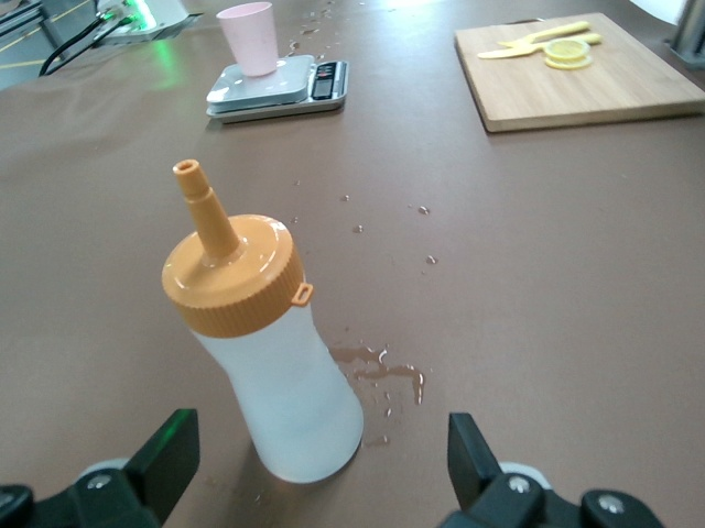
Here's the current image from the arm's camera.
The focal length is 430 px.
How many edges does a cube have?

Twelve edges

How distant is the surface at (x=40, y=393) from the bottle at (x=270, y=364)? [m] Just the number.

0.258

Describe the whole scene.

A squeeze bottle with an orange lid stands on a brown tabletop beside spilled liquid and scattered droplets. Behind it are a pink cup on a digital scale and a wooden cutting board with yellow knives and lemon slices. Two black gripper fingers show at the bottom edge.

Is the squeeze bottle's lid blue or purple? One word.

Orange

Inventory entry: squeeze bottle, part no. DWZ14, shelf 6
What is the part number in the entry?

The part number is DWZ14.

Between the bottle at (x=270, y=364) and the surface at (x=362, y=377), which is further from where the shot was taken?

surface at (x=362, y=377)

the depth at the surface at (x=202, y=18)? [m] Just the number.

1.083

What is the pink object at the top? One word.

Cup

